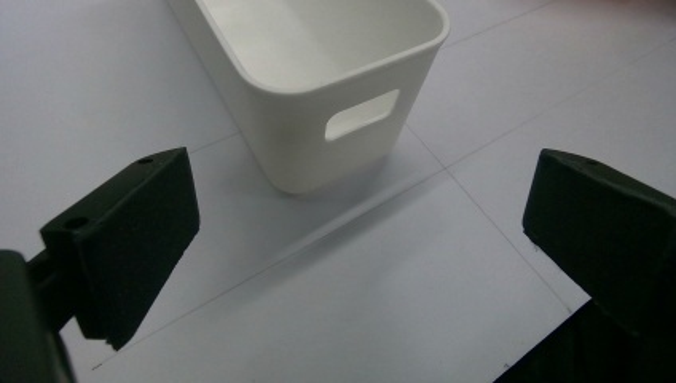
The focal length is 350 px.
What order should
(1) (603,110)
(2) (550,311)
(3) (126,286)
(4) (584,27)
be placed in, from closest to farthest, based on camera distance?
1. (3) (126,286)
2. (2) (550,311)
3. (1) (603,110)
4. (4) (584,27)

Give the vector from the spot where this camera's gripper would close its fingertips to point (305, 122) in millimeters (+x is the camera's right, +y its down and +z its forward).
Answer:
(-18, -24, 36)

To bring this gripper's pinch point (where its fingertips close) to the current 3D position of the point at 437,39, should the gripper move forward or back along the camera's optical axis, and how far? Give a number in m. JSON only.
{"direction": "forward", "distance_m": 0.038}

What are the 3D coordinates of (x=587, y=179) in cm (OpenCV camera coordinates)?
(5.3, -0.3, 7.3)

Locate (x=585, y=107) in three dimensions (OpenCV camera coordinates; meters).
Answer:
(0.190, -0.065, 0.263)

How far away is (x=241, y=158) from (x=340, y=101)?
102mm

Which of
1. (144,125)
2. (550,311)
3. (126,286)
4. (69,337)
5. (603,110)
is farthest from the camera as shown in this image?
(603,110)

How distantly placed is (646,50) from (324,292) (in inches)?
13.78

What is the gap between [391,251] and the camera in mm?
198

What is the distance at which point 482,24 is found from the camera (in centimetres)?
30.5

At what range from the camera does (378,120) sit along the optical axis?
0.176m

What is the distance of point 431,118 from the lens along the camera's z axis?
248 millimetres

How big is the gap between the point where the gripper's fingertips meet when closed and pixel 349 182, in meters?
0.110

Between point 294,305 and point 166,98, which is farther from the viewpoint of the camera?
point 166,98

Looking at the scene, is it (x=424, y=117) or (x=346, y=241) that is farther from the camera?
(x=424, y=117)

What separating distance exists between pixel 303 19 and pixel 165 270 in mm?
266

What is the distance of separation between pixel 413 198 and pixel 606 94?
0.193 meters

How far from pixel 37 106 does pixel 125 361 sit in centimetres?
18.4

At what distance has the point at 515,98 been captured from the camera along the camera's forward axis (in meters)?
0.264

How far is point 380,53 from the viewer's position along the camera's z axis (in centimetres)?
20.9

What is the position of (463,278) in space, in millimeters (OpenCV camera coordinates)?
(70, 48, 193)

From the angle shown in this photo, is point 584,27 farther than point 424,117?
Yes

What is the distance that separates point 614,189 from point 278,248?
0.157 metres

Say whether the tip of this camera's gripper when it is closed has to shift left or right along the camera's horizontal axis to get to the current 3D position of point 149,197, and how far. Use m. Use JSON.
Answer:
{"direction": "left", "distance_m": 0.044}

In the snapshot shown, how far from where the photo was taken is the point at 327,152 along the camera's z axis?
17.5 cm

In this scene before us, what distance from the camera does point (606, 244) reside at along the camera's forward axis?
69 millimetres

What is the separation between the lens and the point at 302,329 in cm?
17.4
